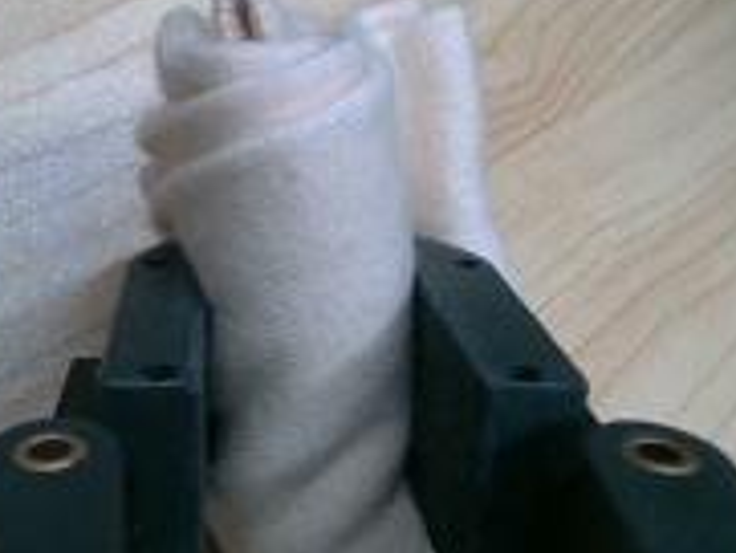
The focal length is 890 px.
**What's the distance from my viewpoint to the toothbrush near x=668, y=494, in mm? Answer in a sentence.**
I don't see a toothbrush.

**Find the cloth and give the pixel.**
x=298, y=164

